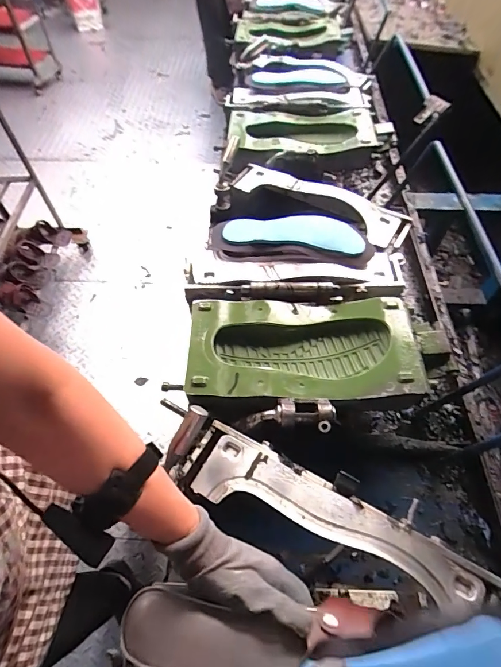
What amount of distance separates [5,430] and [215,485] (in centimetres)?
24.2

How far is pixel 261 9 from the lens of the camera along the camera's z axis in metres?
1.29

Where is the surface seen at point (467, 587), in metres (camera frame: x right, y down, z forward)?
(0.235, 0.275, 0.408)

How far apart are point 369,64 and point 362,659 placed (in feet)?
5.27

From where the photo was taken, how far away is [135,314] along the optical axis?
1623 mm

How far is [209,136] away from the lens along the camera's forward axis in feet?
7.19

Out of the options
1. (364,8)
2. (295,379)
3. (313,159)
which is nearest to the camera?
(295,379)

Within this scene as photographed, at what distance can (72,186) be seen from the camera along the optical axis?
84.56 inches

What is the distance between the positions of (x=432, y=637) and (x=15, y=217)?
76.06 inches

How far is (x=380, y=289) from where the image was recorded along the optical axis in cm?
63.8

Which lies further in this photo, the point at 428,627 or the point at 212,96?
the point at 212,96

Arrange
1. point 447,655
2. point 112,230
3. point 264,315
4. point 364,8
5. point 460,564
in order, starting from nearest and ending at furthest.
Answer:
point 447,655
point 460,564
point 264,315
point 364,8
point 112,230

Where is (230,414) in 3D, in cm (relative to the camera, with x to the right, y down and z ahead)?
(-2.9, 11.7, 54.5)

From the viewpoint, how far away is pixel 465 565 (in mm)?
416

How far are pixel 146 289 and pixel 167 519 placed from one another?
4.744ft

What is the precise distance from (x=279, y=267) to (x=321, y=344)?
15.4 centimetres

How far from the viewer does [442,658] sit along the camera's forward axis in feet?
1.06

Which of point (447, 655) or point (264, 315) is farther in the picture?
point (264, 315)

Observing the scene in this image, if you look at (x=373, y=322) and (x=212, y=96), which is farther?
(x=212, y=96)

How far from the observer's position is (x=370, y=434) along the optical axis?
0.64 meters

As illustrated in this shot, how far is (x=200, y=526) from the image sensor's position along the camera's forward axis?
1.237 feet

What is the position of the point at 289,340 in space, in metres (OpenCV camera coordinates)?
(0.064, 0.011, 0.610)

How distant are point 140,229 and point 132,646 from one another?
5.855 ft
